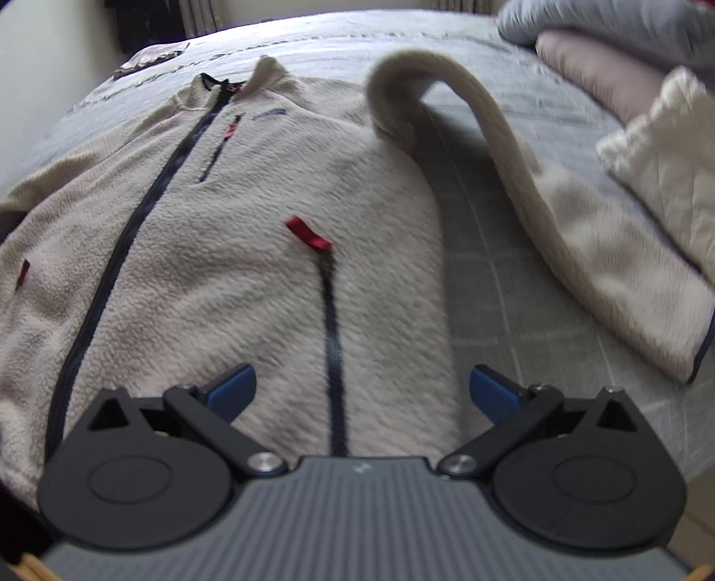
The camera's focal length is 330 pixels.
Q: From the camera, how far is point (500, 282) (cm)? Answer in JSON.
A: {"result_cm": 19.4}
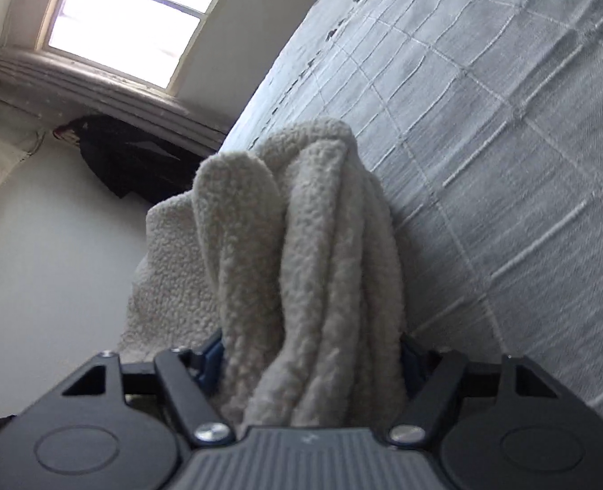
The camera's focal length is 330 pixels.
Q: From the camera, how far is point (331, 369) (cm)? Answer in JSON.
A: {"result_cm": 9.3}
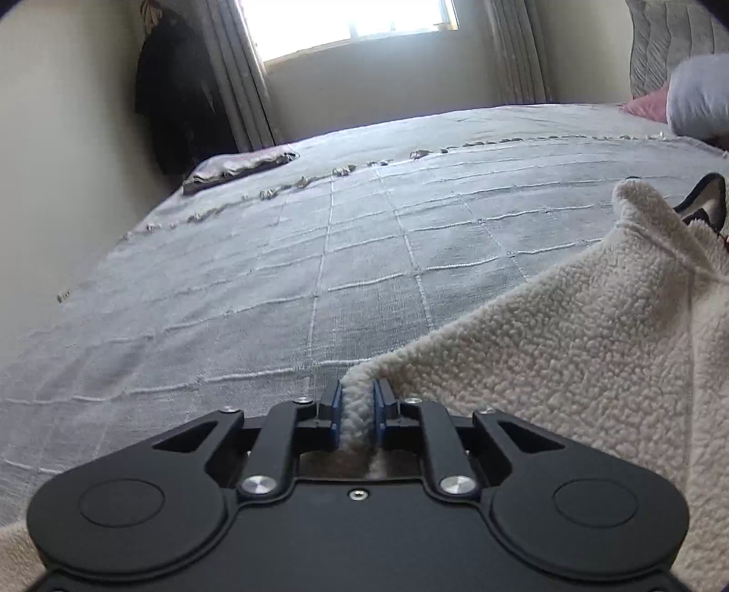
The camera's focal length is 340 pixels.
Q: From the camera, how far is point (427, 88) (cm)? Answer in JSON.
A: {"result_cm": 175.5}
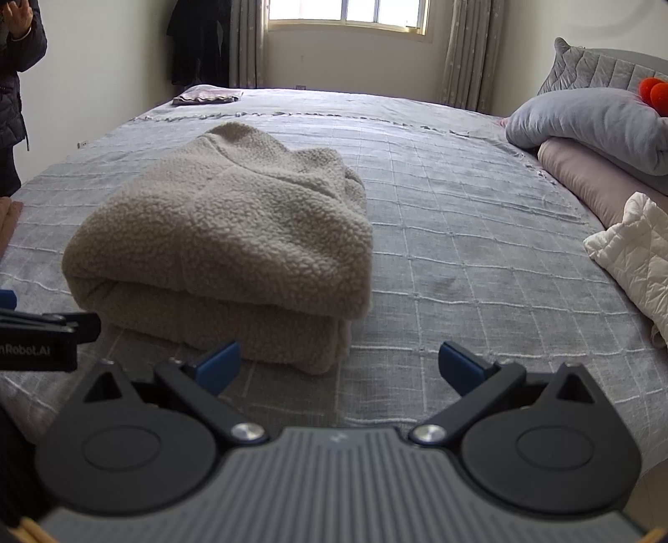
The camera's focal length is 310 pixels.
Q: From the camera, how far is point (228, 141) (cm)? Answer in JSON.
A: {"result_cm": 36.8}
